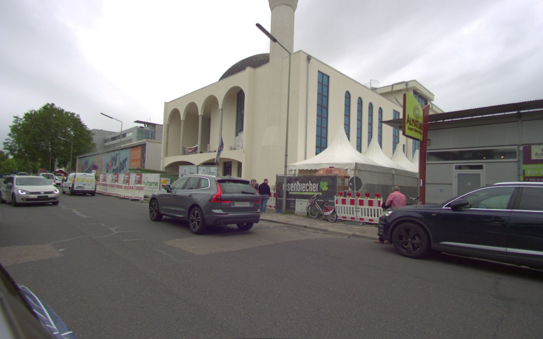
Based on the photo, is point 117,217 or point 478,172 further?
point 478,172

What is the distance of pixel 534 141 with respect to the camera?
1171cm

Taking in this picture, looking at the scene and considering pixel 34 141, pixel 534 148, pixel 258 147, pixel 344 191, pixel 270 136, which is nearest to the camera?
pixel 534 148

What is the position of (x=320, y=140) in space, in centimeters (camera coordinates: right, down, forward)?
(455, -229, 2399)

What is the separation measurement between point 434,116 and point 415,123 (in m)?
2.89

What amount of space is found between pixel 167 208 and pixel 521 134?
14591 millimetres

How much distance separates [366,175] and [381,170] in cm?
203

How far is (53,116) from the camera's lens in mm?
79006

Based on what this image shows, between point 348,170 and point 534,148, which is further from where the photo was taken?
point 348,170

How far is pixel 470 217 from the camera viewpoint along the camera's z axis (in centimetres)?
548

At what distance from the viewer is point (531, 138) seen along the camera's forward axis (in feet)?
38.7

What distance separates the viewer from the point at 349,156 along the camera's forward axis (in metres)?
17.4

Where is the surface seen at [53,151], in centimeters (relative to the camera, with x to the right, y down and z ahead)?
(-5956, -465, 7851)

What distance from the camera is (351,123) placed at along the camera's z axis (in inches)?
1080

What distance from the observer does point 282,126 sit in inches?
909

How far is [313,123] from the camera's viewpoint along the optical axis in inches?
915

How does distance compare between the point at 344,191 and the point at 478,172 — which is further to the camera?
the point at 344,191

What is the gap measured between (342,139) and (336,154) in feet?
5.67

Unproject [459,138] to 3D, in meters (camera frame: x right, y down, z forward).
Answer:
(9.28, -1.43, 13.61)

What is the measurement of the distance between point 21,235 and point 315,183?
35.1 feet

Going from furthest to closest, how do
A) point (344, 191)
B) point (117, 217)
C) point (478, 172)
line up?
point (344, 191)
point (478, 172)
point (117, 217)

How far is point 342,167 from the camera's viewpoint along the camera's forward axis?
1634cm

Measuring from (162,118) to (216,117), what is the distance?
1010 centimetres
